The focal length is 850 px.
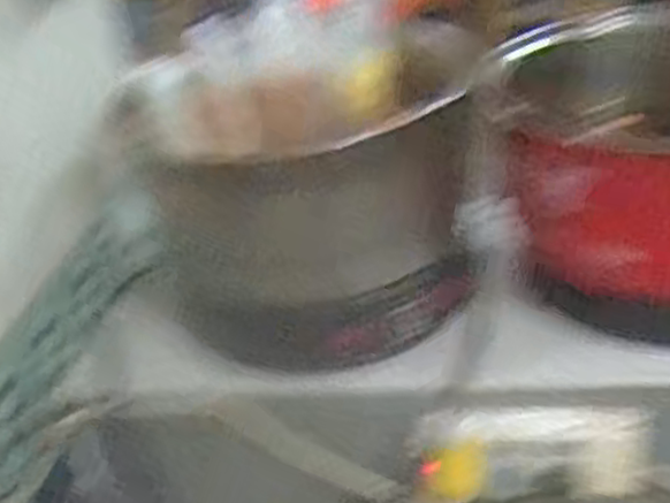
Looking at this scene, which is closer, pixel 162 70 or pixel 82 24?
pixel 162 70

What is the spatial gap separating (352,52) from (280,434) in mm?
361

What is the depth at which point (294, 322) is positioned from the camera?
76.1 centimetres

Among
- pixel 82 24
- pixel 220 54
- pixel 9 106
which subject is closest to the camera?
pixel 9 106

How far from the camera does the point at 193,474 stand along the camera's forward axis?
2.505ft

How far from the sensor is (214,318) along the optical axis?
76.0 centimetres

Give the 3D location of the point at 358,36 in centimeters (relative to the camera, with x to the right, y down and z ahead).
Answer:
(2.3, -20.6, 81.4)

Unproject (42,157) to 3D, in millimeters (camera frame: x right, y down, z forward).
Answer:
(-258, -83, 750)

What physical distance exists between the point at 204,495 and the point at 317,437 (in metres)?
0.115

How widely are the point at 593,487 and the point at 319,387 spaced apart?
24.8 centimetres

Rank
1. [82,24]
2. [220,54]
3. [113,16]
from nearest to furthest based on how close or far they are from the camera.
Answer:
1. [220,54]
2. [82,24]
3. [113,16]

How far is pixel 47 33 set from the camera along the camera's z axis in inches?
28.86

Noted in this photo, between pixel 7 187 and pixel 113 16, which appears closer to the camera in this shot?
pixel 7 187

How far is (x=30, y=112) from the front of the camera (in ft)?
2.328

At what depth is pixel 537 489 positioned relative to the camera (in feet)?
2.283

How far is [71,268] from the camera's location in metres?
0.752

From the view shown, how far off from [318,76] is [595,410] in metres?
0.372

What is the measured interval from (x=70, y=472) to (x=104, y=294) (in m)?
0.168

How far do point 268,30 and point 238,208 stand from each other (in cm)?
16.3

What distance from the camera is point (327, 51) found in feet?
2.553

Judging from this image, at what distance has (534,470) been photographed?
0.696 meters

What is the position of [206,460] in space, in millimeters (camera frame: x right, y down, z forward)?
(-116, 190, 764)
